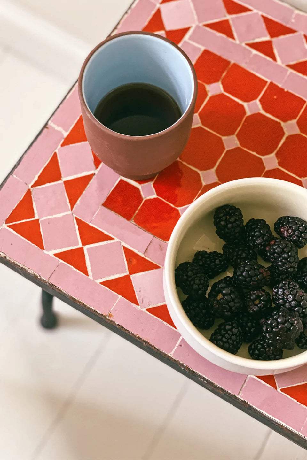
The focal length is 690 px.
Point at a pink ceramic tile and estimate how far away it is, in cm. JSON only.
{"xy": [209, 368], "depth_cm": 49.8}
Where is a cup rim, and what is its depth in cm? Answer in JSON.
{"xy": [126, 136], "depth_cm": 44.2}
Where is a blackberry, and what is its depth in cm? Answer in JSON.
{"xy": [224, 299], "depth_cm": 46.3}
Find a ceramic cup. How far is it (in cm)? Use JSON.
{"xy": [137, 69], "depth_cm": 49.9}
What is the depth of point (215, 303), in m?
0.47
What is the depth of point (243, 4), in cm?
57.1
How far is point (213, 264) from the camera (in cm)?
47.9
